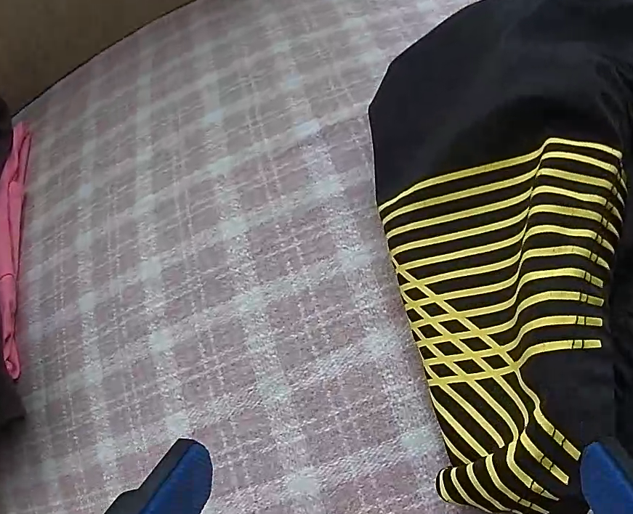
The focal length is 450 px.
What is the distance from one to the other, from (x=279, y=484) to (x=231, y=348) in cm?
6.2

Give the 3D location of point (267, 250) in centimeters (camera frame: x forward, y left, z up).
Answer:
(20.7, 2.3, 0.3)

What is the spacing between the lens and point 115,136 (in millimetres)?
277

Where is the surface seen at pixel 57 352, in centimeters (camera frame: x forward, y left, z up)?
(22.1, 15.1, -4.8)

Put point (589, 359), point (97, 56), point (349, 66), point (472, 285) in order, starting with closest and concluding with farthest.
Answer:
point (589, 359)
point (472, 285)
point (349, 66)
point (97, 56)

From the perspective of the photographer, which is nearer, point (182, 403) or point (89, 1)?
point (182, 403)

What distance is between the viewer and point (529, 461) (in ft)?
0.354

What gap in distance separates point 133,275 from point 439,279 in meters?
0.157

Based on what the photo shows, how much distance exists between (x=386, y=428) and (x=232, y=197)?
13.5 centimetres

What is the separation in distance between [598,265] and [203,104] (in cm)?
23.5

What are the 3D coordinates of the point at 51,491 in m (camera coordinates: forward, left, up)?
(0.190, 0.153, -0.119)

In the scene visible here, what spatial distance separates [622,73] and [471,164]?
81mm

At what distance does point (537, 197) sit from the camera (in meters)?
0.136

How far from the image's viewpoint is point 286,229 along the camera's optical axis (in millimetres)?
209

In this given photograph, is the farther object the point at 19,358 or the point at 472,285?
the point at 19,358

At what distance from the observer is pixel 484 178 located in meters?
0.152

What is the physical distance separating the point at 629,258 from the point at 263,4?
29.4cm

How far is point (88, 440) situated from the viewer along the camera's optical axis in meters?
0.195

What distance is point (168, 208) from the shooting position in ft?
0.770

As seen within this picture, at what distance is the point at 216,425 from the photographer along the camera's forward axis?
18.0cm

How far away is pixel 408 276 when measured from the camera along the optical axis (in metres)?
0.162

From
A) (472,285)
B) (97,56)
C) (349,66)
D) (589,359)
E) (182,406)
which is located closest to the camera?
(589,359)
